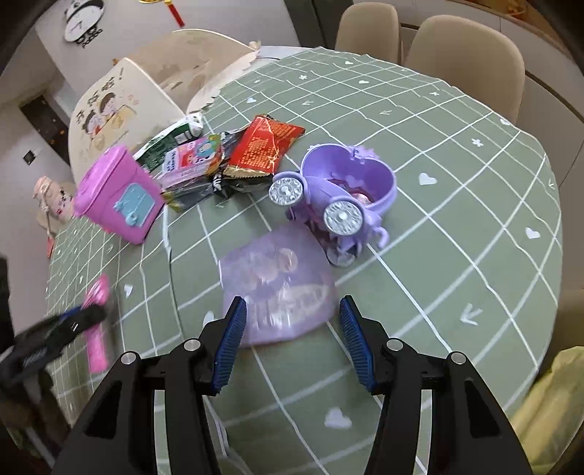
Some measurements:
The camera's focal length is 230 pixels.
Operator: depth of the surface at (266, 414)
Robot: 11.0 centimeters
Operator: Compute the norm of the vector from the surface at (215, 141) to the surface at (266, 414).
Robot: 27.3 centimeters
Operator: Now find how far the surface at (149, 263) is from the surface at (467, 221).
Robot: 28.6 centimeters
Operator: Please tell me the depth of the surface at (149, 263) as seen from the camera.
Robot: 19.7 centimeters
